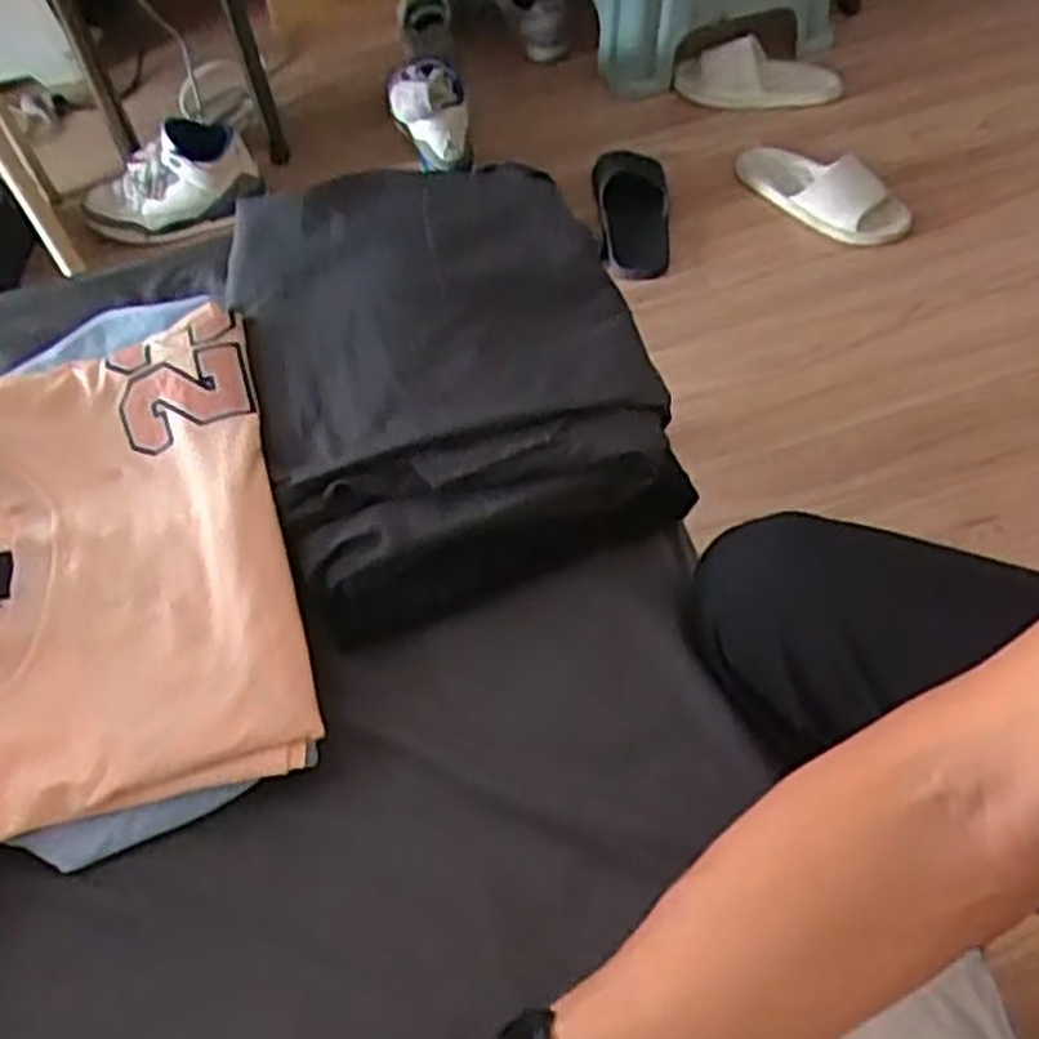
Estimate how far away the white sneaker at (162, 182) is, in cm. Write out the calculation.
Edge pixels: (108, 238), (230, 126)
Physical span parallel to the image plane ~ 25.3 cm
Apparent span = sqrt((230 - 108)**2 + (238 - 126)**2) = 166 px
Focal length ~ 950 px
Distance = focal length * physical span / apparent span = 950 * 25.3 / 166 = 144.8 cm
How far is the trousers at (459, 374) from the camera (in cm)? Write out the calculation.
Edge pixels: (373, 170), (505, 587)
Physical span parallel to the image plane ~ 30.5 cm
Apparent span = sqrt((505 - 373)**2 + (587 - 170)**2) = 437 px
Distance = focal length * physical span / apparent span = 950 * 30.5 / 437 = 66.3 cm
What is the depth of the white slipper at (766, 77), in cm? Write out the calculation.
Edge pixels: (673, 80), (843, 80)
Physical span parallel to the image plane ~ 27.2 cm
Apparent span = 843 - 673 = 170 px
Distance = focal length * physical span / apparent span = 950 * 27.2 / 170 = 152.0 cm
